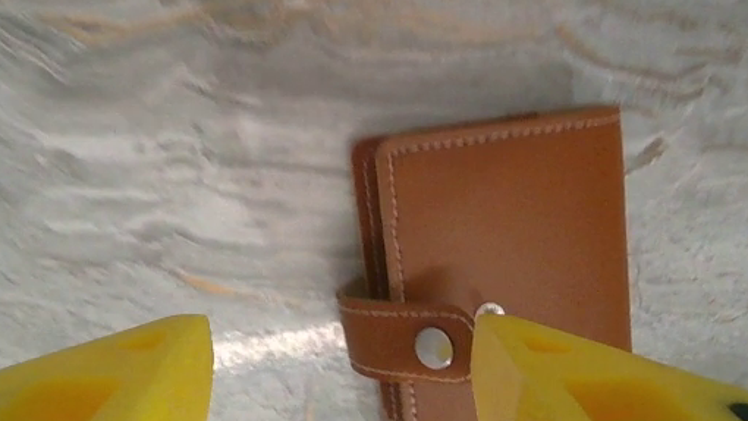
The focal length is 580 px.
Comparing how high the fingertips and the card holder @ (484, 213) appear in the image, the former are lower.
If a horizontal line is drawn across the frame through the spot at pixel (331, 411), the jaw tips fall above it.
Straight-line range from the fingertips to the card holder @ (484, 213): 72 millimetres.
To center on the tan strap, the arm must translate right.
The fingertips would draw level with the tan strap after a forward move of 46 millimetres.
